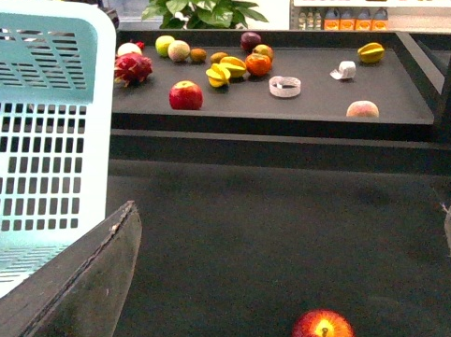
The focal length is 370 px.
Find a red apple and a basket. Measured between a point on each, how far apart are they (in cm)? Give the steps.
Red apple: pixel (321, 327), depth ≈ 44.7 cm
Basket: pixel (34, 61), depth ≈ 43.5 cm
Difference across the image ≈ 46.8 cm
Depth difference = 44.7 - 43.5 = 1.2 cm
Straight-line distance = √(difference across the image² + depth difference²) = √(46.8² + 1.2²) = 46.8 cm
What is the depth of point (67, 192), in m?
0.510
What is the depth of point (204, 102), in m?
1.093
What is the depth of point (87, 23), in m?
0.380
